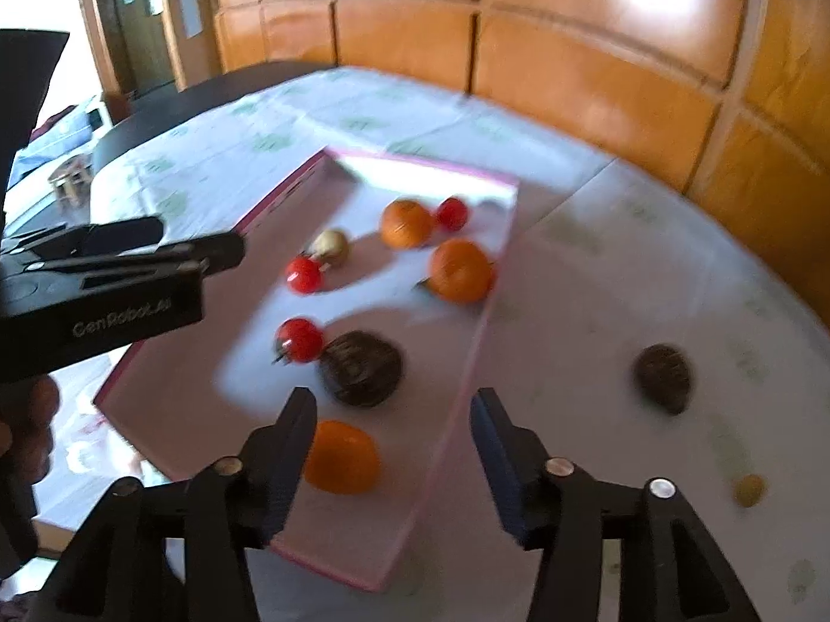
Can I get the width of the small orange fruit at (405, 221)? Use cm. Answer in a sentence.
The breadth of the small orange fruit at (405, 221) is about 3.7 centimeters.
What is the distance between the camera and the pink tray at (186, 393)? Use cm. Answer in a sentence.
Looking through the camera, the pink tray at (186, 393) is about 19.4 centimeters away.
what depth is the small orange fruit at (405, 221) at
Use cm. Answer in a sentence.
The range from the camera to the small orange fruit at (405, 221) is 24.9 centimeters.
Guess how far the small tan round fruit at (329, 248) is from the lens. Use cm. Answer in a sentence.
Seen from the camera, the small tan round fruit at (329, 248) lies at a depth of 24.7 centimeters.
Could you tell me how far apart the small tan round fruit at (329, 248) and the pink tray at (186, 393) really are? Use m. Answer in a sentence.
A string stretched from the small tan round fruit at (329, 248) to the pink tray at (186, 393) would measure 0.135 meters.
